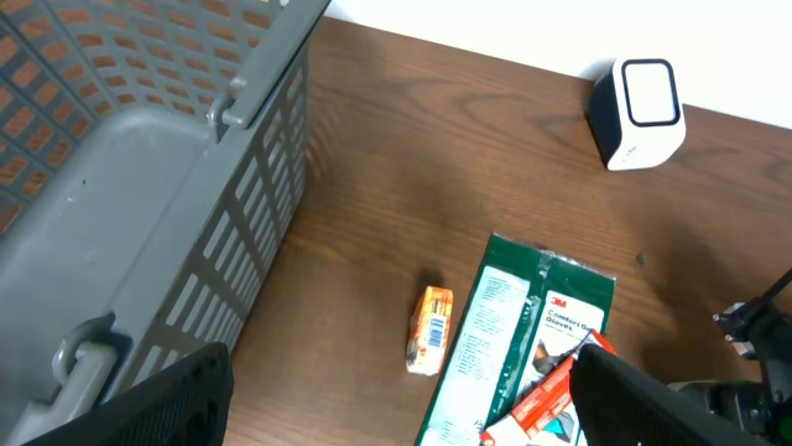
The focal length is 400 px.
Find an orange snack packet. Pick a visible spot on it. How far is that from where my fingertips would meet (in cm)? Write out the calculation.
Where the fingertips would meet: pixel (393, 364), depth ≈ 9.5 cm
Orange snack packet: pixel (430, 321), depth ≈ 36.4 cm
Forward = object depth - fingertip depth = 36.4 - 9.5 = 26.9 cm
Right of the fingertips ≈ 3.0 cm
Down from the fingertips ≈ 5.6 cm
Distance = √(forward² + right² + down²) = √(26.9² + 3.0² + 5.6²) = 27.6 cm
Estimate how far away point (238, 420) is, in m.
0.362
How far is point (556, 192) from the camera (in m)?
0.496
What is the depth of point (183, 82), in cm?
40.4
